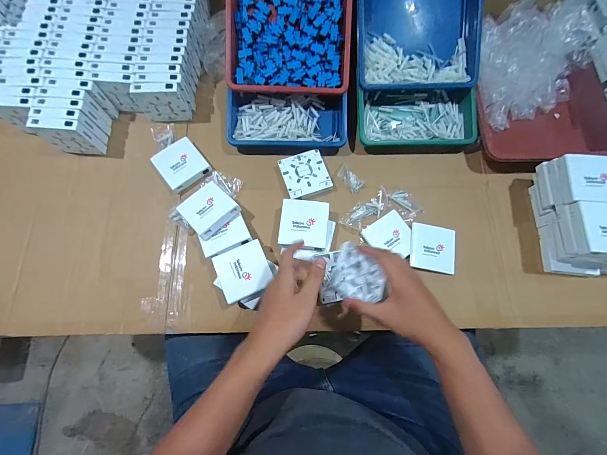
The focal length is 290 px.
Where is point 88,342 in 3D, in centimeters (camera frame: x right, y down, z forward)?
(-85.1, 45.5, 112.8)

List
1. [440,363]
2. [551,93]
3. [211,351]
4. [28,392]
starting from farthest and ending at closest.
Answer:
[28,392]
[551,93]
[211,351]
[440,363]

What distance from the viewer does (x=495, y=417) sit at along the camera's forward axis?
338 mm

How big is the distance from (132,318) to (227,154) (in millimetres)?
354

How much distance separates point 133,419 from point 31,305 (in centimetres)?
82.1

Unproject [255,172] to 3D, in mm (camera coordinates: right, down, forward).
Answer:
(-98, -111, 580)

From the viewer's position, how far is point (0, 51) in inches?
21.77

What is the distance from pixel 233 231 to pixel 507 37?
66.7cm

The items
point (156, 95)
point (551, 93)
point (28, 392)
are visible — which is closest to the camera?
point (156, 95)

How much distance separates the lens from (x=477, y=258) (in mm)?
546

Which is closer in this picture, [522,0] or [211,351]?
[211,351]

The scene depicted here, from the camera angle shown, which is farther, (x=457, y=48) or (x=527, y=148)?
(x=527, y=148)

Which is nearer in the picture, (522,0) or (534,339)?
(522,0)

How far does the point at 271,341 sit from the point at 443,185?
1.541 ft

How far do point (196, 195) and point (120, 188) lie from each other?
178 mm

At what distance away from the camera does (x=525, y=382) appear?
3.820 feet

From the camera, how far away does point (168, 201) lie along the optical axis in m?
0.56

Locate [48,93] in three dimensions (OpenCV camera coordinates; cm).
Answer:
(-47.2, -24.8, 52.8)

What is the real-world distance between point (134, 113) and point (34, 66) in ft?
0.57

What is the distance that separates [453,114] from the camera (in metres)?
0.60

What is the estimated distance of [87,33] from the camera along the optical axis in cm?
56.6

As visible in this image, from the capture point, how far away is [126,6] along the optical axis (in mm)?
587

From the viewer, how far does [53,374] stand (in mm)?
1093
